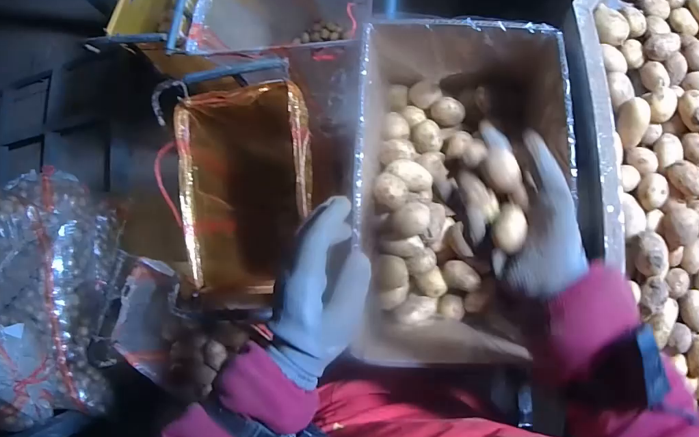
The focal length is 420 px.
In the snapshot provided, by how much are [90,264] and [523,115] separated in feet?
3.48

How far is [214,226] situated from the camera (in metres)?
0.66

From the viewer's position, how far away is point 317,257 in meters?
0.36

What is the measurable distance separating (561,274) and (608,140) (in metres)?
0.19

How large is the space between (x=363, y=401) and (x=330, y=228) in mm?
258

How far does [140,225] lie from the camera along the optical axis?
126.2cm

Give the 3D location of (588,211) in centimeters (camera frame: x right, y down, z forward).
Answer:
(25.6, -0.4, 40.3)

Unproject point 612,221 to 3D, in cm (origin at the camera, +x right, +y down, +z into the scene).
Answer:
(27.6, 0.9, 38.3)

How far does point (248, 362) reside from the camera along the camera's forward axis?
342 millimetres

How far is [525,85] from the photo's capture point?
1.755ft

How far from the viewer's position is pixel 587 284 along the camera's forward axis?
0.953 ft

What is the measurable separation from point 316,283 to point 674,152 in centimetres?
43.8

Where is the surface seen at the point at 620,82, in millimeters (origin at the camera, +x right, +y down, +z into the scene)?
(320, -156, 406)

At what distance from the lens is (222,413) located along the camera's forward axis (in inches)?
13.12

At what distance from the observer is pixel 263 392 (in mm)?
328

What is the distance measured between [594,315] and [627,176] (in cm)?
21.3

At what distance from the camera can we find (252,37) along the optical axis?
0.85 meters
